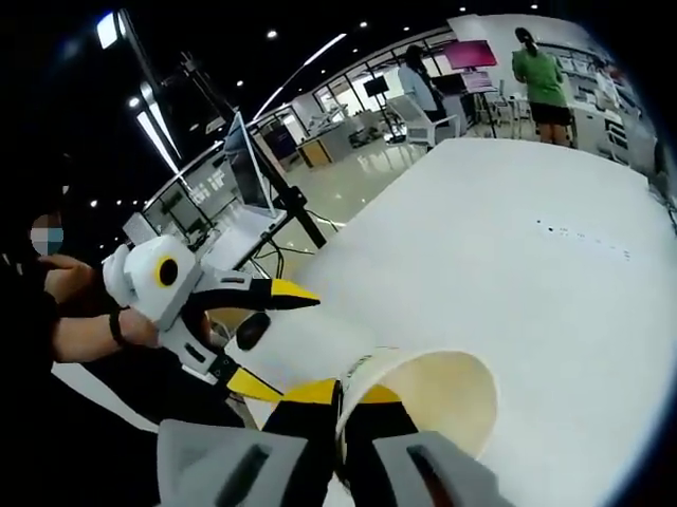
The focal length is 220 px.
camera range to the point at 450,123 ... 1.43 m
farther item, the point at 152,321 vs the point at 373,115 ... The point at 373,115
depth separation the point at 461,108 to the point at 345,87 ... 1.63 m
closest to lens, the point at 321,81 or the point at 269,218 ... The point at 269,218
